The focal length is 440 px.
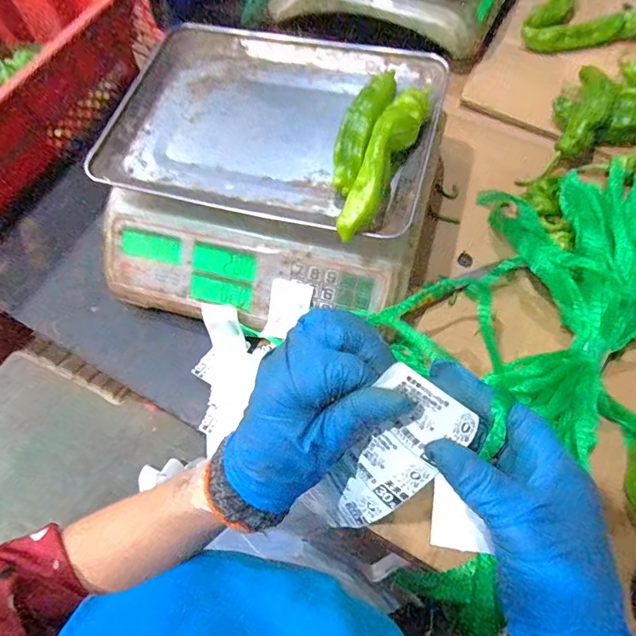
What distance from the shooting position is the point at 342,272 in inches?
17.13

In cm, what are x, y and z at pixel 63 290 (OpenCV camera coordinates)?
(-30.7, -3.3, 53.5)

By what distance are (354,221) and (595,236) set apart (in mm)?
248

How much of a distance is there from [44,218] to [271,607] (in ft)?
1.80

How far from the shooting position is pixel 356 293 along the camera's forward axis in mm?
436

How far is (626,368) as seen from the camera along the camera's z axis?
461mm

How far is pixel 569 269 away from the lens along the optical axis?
442mm

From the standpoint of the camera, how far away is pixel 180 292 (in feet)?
1.59

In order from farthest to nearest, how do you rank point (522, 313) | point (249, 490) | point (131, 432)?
point (131, 432) > point (522, 313) > point (249, 490)

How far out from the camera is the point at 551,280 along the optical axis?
454 mm

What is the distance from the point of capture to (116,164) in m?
0.46

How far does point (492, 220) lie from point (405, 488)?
1.272ft

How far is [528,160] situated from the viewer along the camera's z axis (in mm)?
569

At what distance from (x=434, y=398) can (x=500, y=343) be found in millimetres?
281

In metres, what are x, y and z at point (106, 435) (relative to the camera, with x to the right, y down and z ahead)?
(-0.642, 0.359, 1.345)

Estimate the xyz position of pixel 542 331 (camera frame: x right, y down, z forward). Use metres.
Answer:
(0.243, 0.015, 0.479)

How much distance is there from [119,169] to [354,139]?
0.24m

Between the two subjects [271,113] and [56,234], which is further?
[56,234]

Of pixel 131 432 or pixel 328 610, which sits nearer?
pixel 328 610

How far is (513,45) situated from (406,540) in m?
0.67

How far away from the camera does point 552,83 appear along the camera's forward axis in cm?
61.2

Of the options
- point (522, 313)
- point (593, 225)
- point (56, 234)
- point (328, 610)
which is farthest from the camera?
point (56, 234)

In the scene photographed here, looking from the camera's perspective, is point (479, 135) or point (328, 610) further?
point (479, 135)
